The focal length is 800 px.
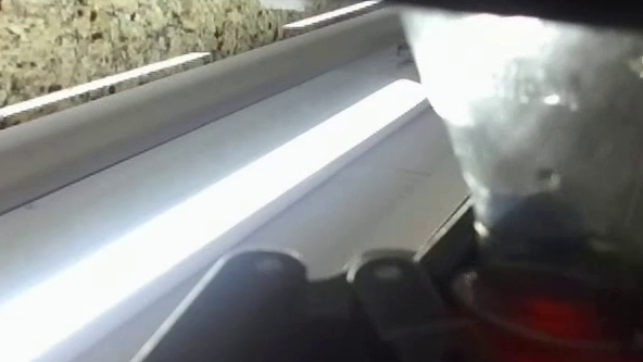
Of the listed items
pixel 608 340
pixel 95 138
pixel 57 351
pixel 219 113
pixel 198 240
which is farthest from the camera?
pixel 219 113

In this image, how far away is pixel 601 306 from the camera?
11.8cm

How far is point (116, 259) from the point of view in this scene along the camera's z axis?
0.411 metres

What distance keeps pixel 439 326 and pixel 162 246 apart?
0.333 metres

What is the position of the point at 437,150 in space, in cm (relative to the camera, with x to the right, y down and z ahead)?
(8.9, -2.4, 60.6)

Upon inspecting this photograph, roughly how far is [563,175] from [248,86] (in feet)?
1.821

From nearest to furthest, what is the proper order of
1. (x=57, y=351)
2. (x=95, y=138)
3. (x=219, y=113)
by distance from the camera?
(x=57, y=351) → (x=95, y=138) → (x=219, y=113)

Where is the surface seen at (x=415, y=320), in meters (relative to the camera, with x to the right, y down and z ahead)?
(0.013, 0.020, 0.112)

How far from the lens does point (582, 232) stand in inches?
4.92

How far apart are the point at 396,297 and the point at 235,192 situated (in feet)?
1.243

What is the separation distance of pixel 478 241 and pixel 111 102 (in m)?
0.437

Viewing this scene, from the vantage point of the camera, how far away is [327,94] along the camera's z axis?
0.698 m

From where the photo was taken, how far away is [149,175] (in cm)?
51.2

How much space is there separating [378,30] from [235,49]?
0.855ft

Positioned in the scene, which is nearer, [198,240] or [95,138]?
[198,240]

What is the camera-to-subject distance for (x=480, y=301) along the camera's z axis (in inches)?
4.67

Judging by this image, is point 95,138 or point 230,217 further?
point 95,138

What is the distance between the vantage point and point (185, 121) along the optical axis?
587mm

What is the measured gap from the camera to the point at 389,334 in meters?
0.108

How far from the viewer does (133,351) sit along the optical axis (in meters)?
0.355

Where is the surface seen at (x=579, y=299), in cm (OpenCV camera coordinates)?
(4.0, 1.8, 12.1)

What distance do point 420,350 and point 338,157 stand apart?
463 mm

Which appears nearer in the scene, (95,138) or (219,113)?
(95,138)
